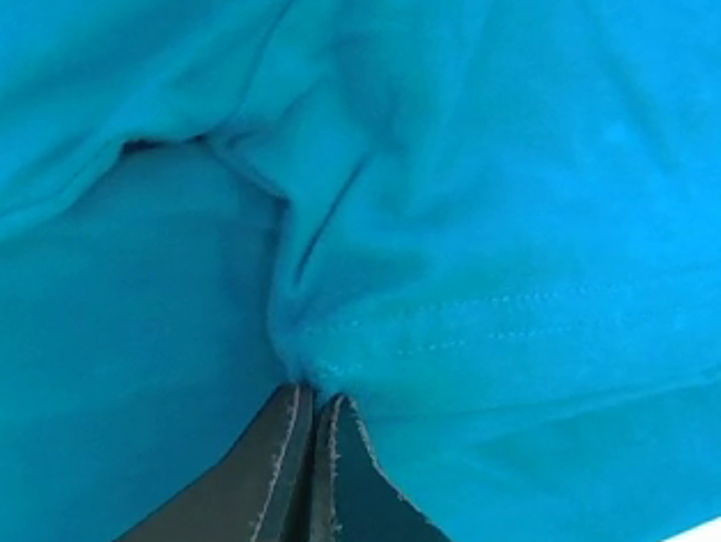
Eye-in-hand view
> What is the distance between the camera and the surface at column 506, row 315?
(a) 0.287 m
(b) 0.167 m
b
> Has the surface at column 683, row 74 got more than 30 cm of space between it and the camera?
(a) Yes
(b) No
b
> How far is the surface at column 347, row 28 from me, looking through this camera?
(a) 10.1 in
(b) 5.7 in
b
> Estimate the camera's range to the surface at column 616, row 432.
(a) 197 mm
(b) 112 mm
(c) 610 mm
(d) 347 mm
a
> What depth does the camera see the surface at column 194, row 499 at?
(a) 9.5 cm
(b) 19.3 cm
a
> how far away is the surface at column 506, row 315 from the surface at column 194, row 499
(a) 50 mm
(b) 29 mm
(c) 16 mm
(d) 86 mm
d
